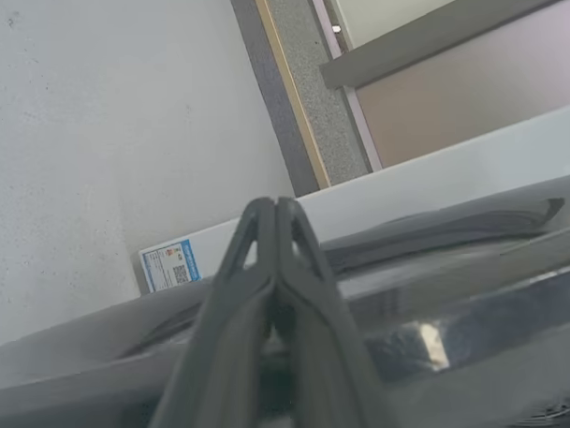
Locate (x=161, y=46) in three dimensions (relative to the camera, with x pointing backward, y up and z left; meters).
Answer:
(-1.052, 0.393, 0.290)

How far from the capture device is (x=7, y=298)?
64.7 centimetres

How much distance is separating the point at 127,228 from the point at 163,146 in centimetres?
21.5

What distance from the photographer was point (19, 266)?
66.9 centimetres

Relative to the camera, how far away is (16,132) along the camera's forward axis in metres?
0.706

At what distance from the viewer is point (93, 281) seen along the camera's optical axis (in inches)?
30.34

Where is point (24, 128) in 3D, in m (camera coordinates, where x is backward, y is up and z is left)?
(-0.718, 0.134, 0.410)

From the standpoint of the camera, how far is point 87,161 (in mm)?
811

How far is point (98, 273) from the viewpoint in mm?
783

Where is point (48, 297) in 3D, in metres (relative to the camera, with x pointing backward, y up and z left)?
(-0.695, -0.122, 0.346)

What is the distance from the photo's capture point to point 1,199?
66.6 cm

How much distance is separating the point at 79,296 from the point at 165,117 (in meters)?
0.439

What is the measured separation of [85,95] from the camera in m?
0.837

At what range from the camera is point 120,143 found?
34.83 inches

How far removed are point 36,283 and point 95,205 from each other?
16.8 centimetres
